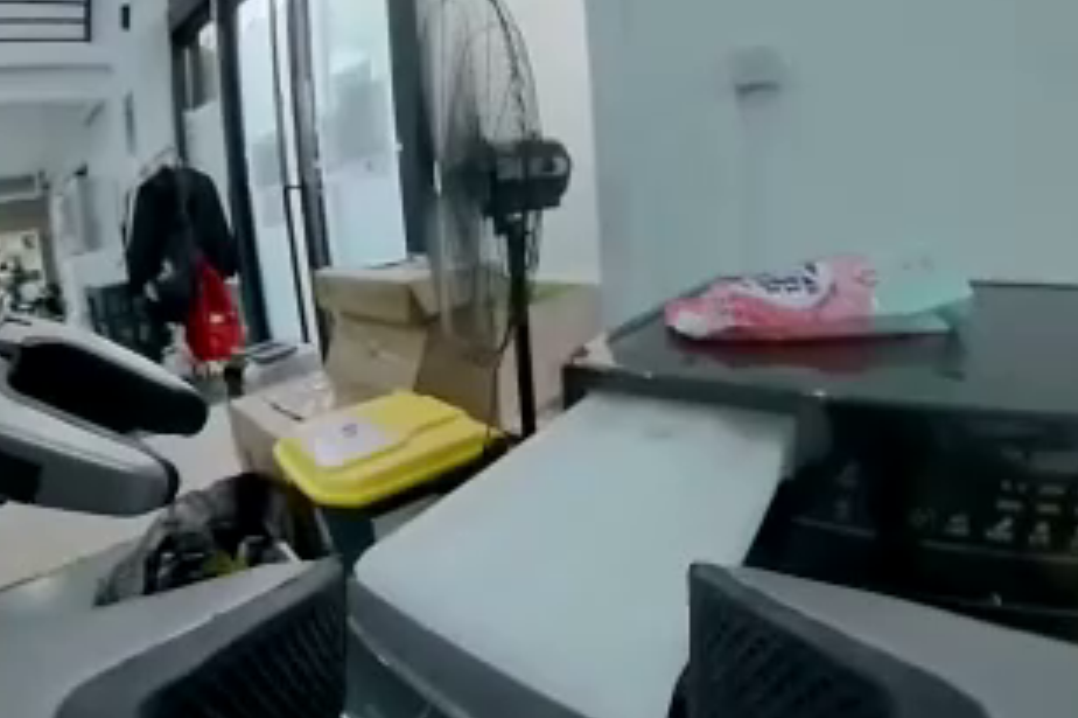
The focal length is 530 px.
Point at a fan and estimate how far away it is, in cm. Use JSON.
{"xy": [498, 173], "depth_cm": 101.6}
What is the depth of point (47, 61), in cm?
317.2
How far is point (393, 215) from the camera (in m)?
2.13
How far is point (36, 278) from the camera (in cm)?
391.0
